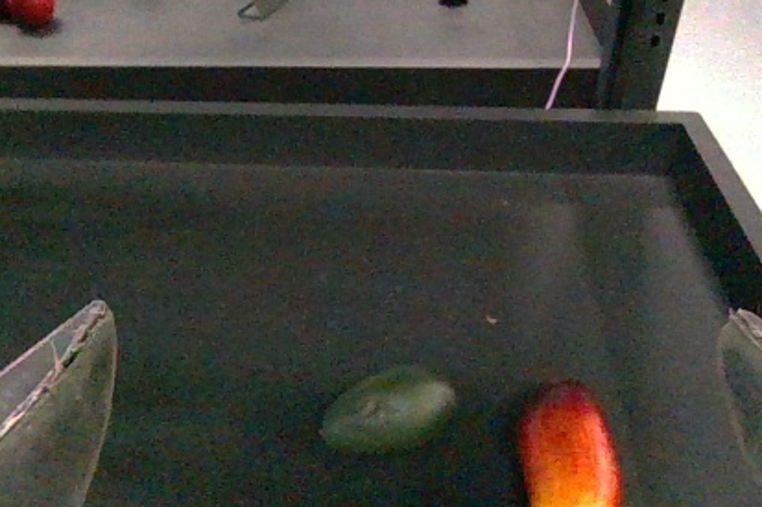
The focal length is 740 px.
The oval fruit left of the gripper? no
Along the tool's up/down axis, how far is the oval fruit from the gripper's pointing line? down: 32.2 centimetres
